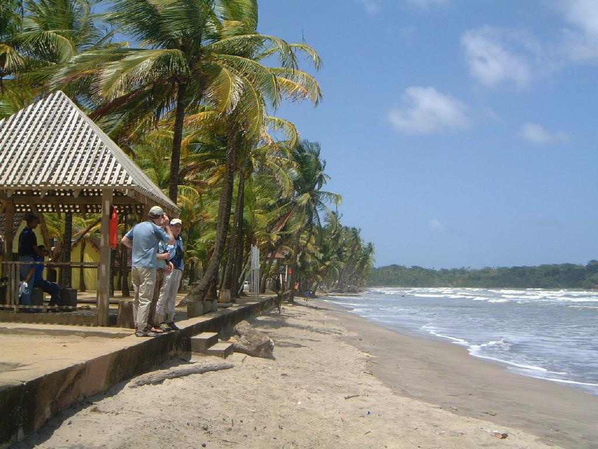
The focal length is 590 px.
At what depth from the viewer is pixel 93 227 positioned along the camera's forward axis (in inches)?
843

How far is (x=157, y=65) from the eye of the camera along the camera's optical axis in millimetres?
11500

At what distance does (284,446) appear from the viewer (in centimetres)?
542

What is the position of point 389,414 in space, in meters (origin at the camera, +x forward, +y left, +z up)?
(6.96, -1.06, -2.23)

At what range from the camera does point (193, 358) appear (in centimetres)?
866

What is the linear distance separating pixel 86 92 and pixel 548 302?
194ft

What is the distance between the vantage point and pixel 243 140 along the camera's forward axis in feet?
52.4

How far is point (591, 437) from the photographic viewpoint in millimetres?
6965

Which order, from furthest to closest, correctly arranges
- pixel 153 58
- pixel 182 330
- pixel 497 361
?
1. pixel 497 361
2. pixel 153 58
3. pixel 182 330

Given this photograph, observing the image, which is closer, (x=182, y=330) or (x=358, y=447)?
(x=358, y=447)

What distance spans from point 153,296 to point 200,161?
1121 cm

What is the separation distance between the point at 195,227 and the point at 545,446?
91.7 ft

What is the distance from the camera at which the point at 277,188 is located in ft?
85.7

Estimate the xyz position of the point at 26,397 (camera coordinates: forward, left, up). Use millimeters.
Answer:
(4410, 2026, -1287)

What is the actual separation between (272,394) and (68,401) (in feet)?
9.26

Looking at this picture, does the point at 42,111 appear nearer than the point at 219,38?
Yes

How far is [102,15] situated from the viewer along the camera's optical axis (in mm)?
12461

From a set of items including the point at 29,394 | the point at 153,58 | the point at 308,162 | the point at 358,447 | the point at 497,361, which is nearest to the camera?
the point at 29,394

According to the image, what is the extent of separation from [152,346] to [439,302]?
56.4 m

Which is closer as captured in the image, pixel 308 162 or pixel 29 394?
pixel 29 394

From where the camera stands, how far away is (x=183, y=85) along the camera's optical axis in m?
12.6

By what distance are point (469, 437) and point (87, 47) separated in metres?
16.8

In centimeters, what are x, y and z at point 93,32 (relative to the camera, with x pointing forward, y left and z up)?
(1873, 650, 606)
